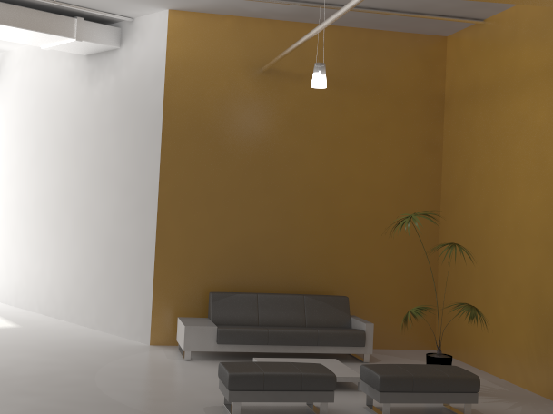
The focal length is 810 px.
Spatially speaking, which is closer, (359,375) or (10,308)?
(359,375)

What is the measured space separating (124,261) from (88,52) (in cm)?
328

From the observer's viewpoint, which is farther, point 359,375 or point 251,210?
point 251,210

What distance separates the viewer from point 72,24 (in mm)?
11001

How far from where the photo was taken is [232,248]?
35.9 ft

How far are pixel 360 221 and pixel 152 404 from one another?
15.5 feet

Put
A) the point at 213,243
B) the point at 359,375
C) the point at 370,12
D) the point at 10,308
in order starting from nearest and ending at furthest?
the point at 359,375, the point at 370,12, the point at 213,243, the point at 10,308

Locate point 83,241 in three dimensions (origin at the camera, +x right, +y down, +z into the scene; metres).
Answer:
(-2.90, 0.53, 12.05)

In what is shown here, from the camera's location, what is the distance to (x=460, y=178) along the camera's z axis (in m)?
11.1

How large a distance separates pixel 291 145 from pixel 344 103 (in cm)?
98

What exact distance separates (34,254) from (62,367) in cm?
458

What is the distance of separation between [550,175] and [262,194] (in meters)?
3.81

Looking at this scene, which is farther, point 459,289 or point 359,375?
point 459,289

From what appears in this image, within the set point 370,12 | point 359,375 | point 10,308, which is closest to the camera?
point 359,375

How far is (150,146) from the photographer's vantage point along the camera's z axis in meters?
10.9

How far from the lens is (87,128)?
39.8ft

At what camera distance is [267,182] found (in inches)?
435

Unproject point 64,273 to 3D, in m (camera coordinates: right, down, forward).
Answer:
(-3.28, 1.03, 12.43)

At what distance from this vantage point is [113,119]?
11.6m

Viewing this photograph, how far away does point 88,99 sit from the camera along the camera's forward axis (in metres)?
12.1

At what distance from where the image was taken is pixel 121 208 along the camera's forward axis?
447 inches

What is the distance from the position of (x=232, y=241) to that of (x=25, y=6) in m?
4.32

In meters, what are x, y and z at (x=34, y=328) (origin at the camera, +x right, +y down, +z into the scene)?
(-3.48, 1.74, 11.53)
